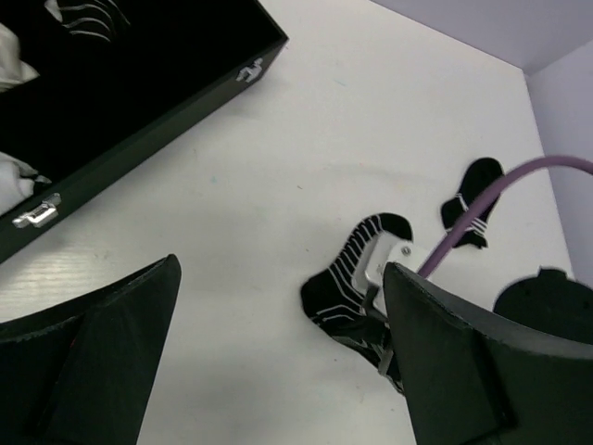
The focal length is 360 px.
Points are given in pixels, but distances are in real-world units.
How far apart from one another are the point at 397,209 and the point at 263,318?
9.70 inches

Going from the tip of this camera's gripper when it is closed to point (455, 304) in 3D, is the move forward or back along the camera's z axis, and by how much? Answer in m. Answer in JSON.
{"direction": "back", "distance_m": 0.052}

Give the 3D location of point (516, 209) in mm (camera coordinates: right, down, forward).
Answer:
(403, -27, 654)

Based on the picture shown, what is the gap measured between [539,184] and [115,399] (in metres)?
0.83

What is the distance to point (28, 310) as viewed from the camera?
285mm

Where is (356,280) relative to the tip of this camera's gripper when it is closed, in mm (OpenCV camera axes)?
(47, 20, 95)

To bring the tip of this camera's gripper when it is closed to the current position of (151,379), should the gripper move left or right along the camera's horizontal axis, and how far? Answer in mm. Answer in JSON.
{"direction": "left", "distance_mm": 43}

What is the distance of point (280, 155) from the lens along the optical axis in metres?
0.43

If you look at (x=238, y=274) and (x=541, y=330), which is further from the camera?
(x=238, y=274)

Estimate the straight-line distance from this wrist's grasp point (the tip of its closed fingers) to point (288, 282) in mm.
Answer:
255

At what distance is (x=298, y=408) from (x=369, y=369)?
3.94 inches

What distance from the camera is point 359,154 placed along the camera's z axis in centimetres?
49.7

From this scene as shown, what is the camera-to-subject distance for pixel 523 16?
2.114 ft

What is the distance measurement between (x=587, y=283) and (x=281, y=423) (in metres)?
0.68

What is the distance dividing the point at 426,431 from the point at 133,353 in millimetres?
88

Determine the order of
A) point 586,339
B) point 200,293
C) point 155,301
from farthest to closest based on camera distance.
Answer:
point 200,293 → point 586,339 → point 155,301

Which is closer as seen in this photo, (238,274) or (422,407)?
(422,407)

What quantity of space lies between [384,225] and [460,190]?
0.18 meters

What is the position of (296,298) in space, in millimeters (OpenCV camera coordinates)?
(1, 81, 400)

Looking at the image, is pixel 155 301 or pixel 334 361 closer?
pixel 155 301

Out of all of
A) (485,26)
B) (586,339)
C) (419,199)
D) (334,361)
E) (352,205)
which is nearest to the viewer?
(586,339)

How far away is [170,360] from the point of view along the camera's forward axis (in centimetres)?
32.5

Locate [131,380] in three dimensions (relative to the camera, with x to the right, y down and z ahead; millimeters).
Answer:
(-49, 46, 107)

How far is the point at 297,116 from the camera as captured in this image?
0.46 m

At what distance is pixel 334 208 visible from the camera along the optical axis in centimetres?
45.4

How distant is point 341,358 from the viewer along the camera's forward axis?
0.41 metres

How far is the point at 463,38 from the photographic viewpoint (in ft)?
2.25
